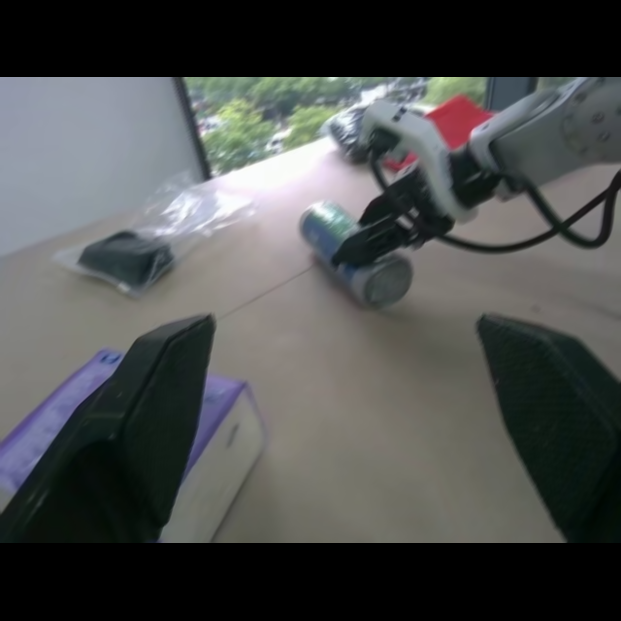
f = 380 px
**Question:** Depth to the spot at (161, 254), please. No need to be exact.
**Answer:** roughly 44 centimeters

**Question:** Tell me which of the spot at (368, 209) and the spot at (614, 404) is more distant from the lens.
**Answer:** the spot at (368, 209)

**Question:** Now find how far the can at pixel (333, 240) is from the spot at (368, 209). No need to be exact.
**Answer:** roughly 5 centimeters

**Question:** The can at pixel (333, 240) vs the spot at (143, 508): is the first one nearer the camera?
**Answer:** no

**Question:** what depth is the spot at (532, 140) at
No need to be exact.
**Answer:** roughly 25 centimeters

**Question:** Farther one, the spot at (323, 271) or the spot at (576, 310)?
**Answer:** the spot at (323, 271)

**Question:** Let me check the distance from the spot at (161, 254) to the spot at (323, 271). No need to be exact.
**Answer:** roughly 19 centimeters

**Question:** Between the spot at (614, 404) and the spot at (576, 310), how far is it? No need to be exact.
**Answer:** roughly 29 centimeters

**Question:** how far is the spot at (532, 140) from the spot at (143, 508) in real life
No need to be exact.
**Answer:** roughly 29 centimeters

